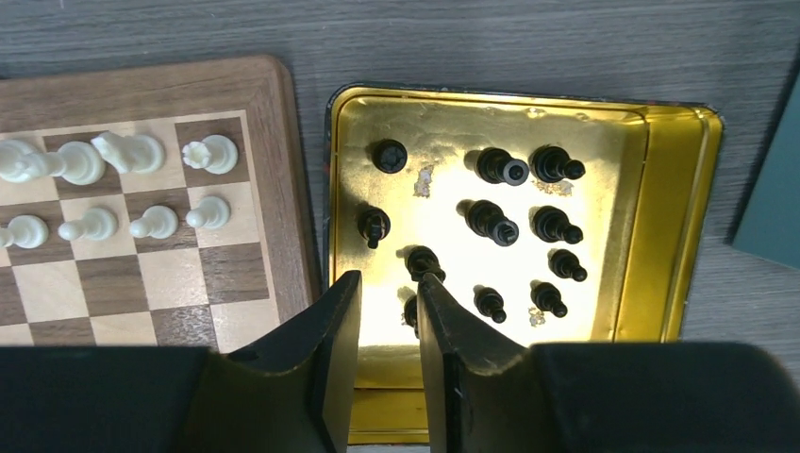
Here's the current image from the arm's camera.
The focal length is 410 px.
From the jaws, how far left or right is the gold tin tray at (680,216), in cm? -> Right 14.1cm.
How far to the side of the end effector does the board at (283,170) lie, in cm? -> Left 5.0cm.
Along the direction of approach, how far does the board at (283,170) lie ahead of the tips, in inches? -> 2.6in.
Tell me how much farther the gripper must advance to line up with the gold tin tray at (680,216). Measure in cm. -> 4.8cm.
